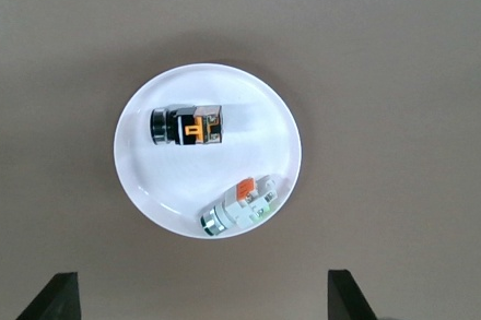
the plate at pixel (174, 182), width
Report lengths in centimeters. Approximately 18.5 centimeters.
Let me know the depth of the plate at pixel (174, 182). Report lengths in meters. Approximately 0.441 meters.
